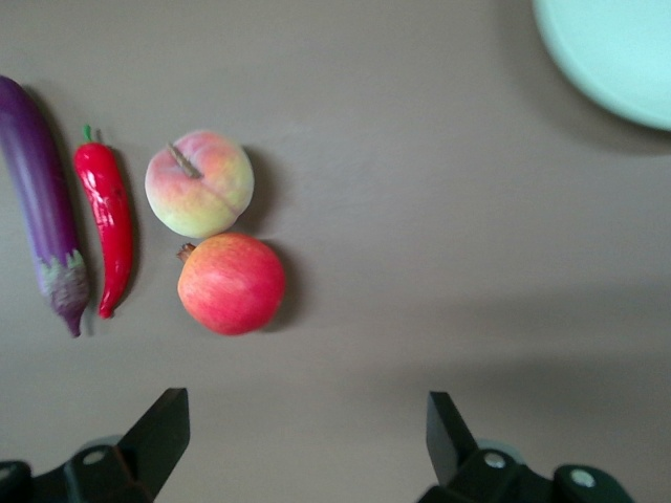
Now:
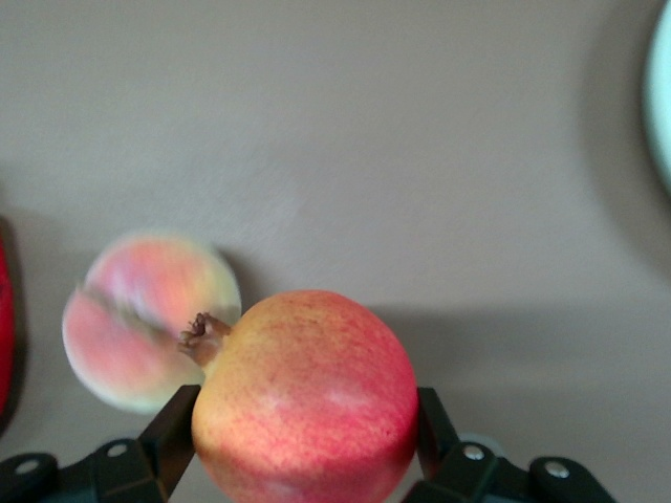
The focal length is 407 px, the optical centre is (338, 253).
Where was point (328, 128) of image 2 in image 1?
[310, 58]
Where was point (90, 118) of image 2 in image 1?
[156, 76]
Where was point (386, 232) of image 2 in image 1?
[355, 126]
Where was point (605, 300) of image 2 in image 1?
[520, 157]
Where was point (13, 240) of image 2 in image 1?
[120, 163]
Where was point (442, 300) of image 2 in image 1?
[398, 170]
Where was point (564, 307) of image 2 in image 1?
[489, 166]
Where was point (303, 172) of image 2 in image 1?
[295, 92]
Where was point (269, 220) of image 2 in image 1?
[276, 129]
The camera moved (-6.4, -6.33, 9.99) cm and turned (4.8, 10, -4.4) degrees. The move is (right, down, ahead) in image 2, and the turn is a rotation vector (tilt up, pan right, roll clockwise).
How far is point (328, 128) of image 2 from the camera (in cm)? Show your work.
In image 1: (310, 58)
Lens distortion: small
With the camera's turn undone = (310, 58) rotated by (-4.8, -10, 4.4) degrees = (253, 90)
Parallax in x = 253 - 328 = -75 px
Pixels from centre = 253 - 338 = -85 px
Depth = (focal length * move right - pixels from centre * move ahead) / parallax = (407 * (-6.4) - (-85) * 9.99) / (-75) = (-2604.8 - (-849.15)) / (-75) = -1755.65 / (-75) = 23.4 cm
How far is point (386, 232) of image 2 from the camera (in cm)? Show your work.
In image 1: (355, 126)
Lens distortion: small
With the camera's turn undone = (355, 126) rotated by (-4.8, -10, 4.4) degrees = (292, 161)
Parallax in x = 292 - 386 = -94 px
Pixels from centre = 292 - 338 = -46 px
Depth = (focal length * move right - pixels from centre * move ahead) / parallax = (407 * (-6.4) - (-46) * 9.99) / (-94) = (-2604.8 - (-459.54)) / (-94) = -2145.26 / (-94) = 22.8 cm
